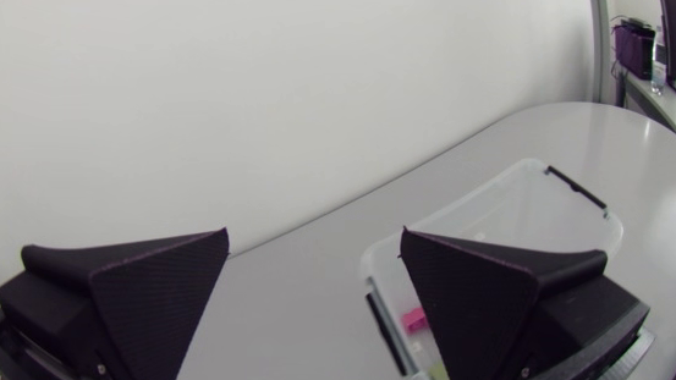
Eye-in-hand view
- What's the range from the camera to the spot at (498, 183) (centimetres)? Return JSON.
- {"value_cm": 31.8}
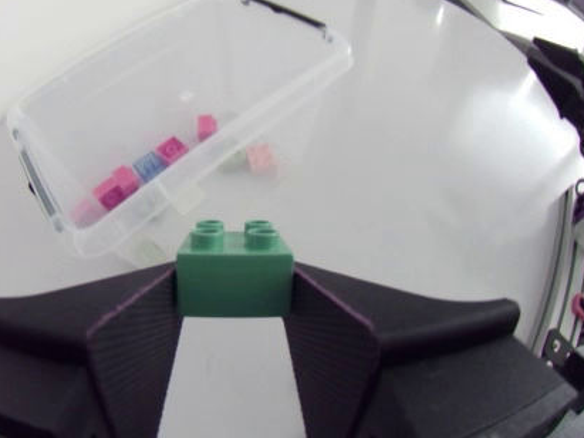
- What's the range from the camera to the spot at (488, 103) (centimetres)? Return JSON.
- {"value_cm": 51.3}
